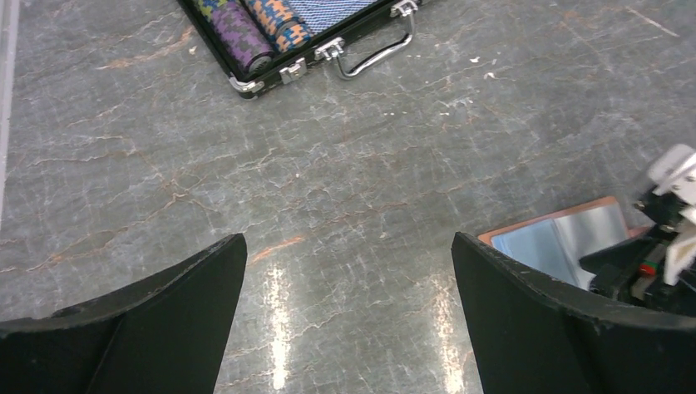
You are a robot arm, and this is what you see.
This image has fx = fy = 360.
Where along the depth axis is the spot at (x=144, y=89), counting from the camera?
(A) 15.1 in (B) 6.9 in
A
depth from camera for the spot at (x=204, y=38)
(A) 9.4 in (B) 14.1 in
B
Depth of the spot at (x=215, y=343) from the viewer?
(A) 2.1 in (B) 4.6 in (C) 1.0 in
B
Check if the spot at (x=68, y=169) is closer to camera than the spot at (x=658, y=317).
(A) Yes (B) No
B
What's the z-distance of the spot at (x=300, y=274) from the camera?
(A) 27.2 in (B) 13.9 in (C) 19.4 in (D) 9.9 in
B
I'd like the distance from the camera to the spot at (x=220, y=267).
(A) 4.7 in (B) 3.2 in
A
